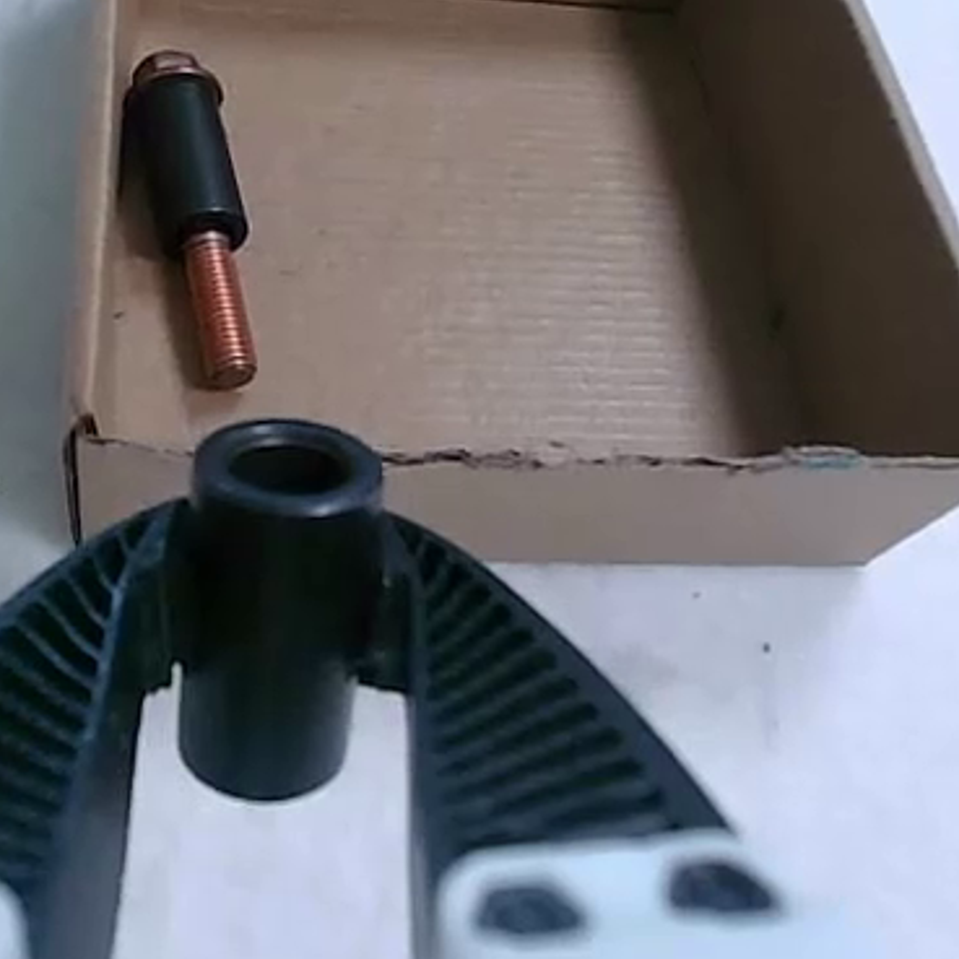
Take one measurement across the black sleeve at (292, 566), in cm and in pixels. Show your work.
True span ≈ 4.4 cm
Endpoints: (292, 422), (292, 799)
Span in pixels = 799 - 422 = 377 px
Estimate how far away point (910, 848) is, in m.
0.20
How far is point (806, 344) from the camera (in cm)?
25.4
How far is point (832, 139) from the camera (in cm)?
25.1
